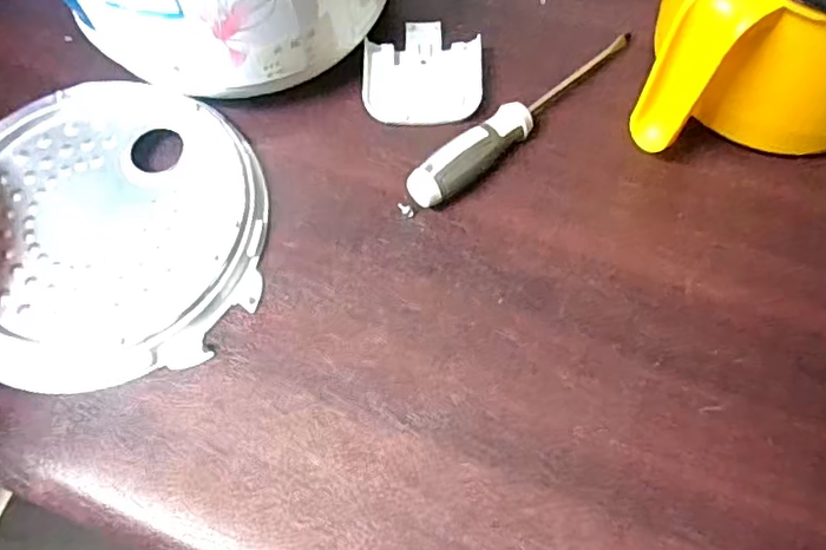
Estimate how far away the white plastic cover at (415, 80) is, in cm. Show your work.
Edge pixels: (362, 74), (483, 74)
Physical size across the line of sight: about 8.0 cm
Size in pixels = 483 - 362 = 121 px
Focal length: about 700 px
Depth = focal length * physical size / size in pixels = 700 * 8.0 / 121 = 46.3 cm
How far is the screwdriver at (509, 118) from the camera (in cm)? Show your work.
Edge pixels: (408, 202), (630, 36)
Physical size across the line of sight: about 17.4 cm
Size in pixels = sqrt((630 - 408)^2 + (202 - 36)^2) = 277 px
Depth = focal length * physical size / size in pixels = 700 * 17.4 / 277 = 44.0 cm
